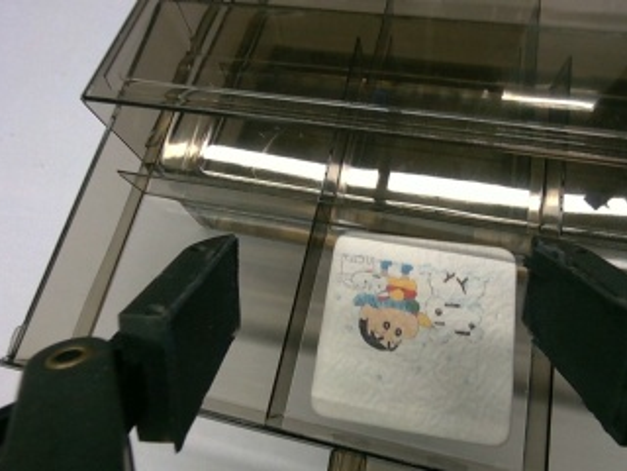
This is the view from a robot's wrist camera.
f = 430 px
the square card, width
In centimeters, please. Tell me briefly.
The square card is roughly 5.6 cm across.

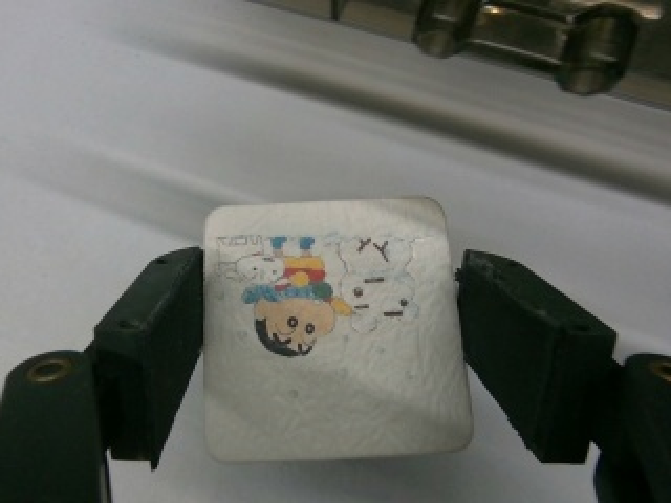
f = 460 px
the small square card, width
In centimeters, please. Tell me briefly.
The small square card is roughly 5.1 cm across.

